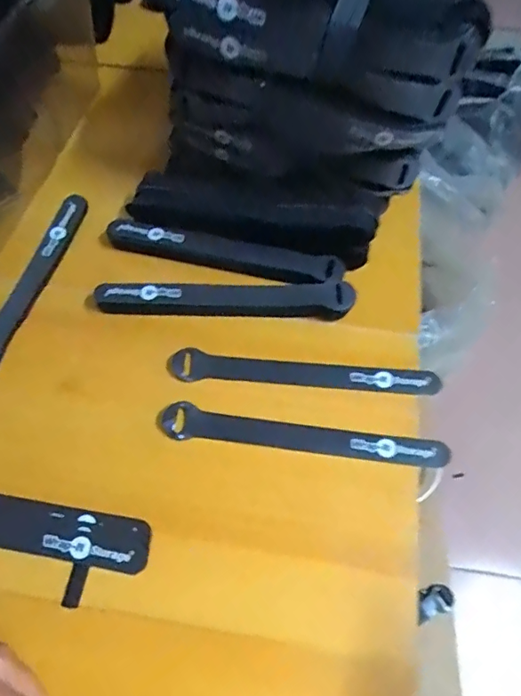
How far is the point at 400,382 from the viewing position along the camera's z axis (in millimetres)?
379

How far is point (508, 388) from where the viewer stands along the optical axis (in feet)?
3.920

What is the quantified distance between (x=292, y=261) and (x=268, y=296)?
44mm

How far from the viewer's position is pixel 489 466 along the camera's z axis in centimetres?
118.0

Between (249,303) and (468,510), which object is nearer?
(249,303)

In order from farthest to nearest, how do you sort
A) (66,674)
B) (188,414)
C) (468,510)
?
(468,510) → (188,414) → (66,674)

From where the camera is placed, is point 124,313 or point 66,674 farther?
point 124,313

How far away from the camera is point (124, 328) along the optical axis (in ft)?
1.329

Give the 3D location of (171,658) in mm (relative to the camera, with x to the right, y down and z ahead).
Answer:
(-53, 182, 293)

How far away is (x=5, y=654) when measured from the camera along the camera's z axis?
0.751 ft

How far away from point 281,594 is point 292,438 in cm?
10.1

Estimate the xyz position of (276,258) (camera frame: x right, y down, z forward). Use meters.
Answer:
(0.013, -0.075, 0.419)

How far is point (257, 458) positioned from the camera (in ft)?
1.157

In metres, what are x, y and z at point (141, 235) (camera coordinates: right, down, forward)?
(-0.104, -0.099, 0.438)

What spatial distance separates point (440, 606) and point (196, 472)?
0.432m

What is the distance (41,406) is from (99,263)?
141 millimetres

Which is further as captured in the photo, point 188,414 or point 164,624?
point 188,414

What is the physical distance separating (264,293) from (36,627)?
272 mm

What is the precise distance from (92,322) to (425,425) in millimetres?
980

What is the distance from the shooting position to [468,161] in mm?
1149

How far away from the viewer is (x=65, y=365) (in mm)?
393

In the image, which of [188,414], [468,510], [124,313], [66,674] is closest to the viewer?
[66,674]

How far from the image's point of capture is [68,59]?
549 millimetres
